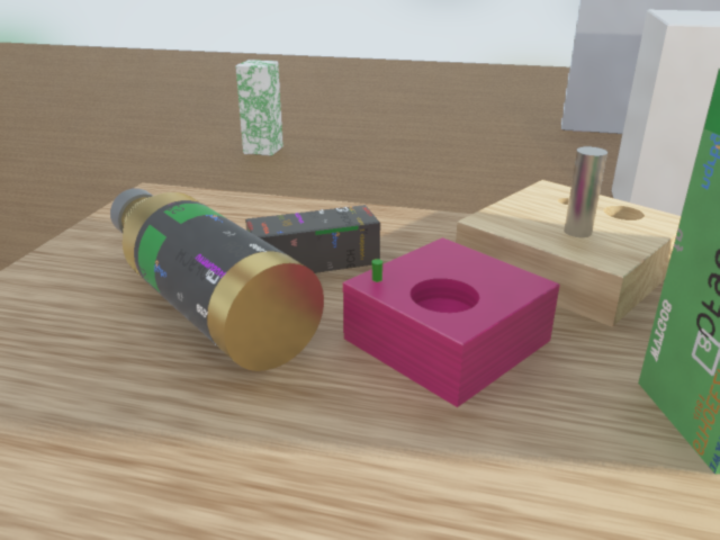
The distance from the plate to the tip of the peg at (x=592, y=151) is 1.9 inches.
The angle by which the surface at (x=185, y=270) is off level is 57°.
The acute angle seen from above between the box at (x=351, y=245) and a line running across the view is 17°.
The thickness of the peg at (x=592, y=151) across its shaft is 0.6 inches.
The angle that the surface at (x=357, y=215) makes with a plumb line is 90°.
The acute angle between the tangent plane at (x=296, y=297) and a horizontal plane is 90°.
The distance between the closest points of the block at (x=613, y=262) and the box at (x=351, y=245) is 1.8 inches.
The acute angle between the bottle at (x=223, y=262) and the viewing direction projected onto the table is 40°.
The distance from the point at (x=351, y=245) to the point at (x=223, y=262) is 4.4 inches.
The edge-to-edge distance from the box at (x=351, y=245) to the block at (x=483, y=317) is 1.8 inches.
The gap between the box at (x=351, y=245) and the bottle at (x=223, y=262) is 0.3 inches.
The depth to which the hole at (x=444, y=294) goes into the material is 0.4 inches.
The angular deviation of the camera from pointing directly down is 62°.
